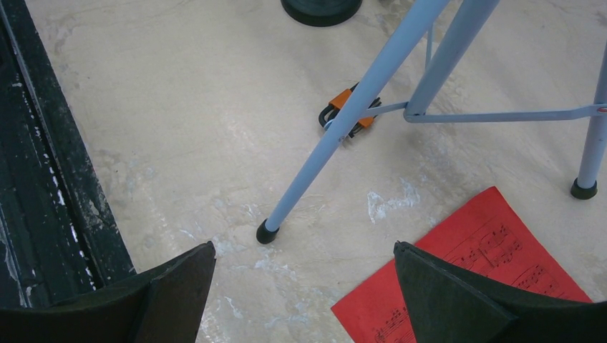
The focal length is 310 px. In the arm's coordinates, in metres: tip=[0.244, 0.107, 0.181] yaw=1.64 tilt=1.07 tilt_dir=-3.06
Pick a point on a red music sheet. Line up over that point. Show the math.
Red music sheet: pixel (481, 239)
Going straight down, the gripper lands at: (309, 267)
Gap right in the image ≈ 0.174 m
Gap up in the image ≈ 0.024 m
Image right, in the arm's axes = (cos(yaw), sin(yaw)) = (cos(1.64), sin(1.64)) = (-0.069, 0.998)
Image up, in the arm's axes = (-sin(yaw), cos(yaw)) = (-0.998, -0.069)
Move = gap right · image right + gap up · image up = 0.174 · (-0.069, 0.998) + 0.024 · (-0.998, -0.069) = (-0.036, 0.172) m
Target = tip + move = (0.244, 0.107) + (-0.036, 0.172) = (0.208, 0.279) m
Distance to move = √((-0.036)² + 0.172²) = 0.176 m
Lined up to begin with (within 0.02 m)? 0.176 ≥ 0.02, so no
